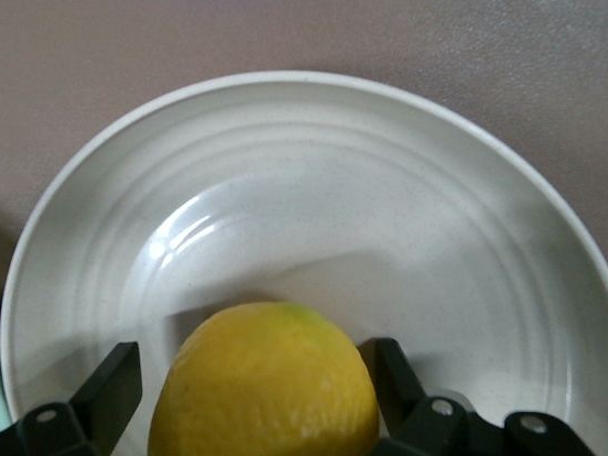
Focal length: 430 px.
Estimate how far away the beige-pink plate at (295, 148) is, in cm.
13.3
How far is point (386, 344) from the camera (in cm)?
14.2
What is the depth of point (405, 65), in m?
0.136
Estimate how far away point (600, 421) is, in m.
0.123
